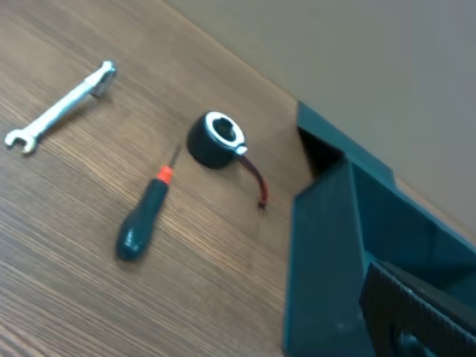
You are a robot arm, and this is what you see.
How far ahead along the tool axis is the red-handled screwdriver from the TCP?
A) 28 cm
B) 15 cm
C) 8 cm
B
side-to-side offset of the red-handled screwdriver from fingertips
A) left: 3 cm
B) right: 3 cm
A
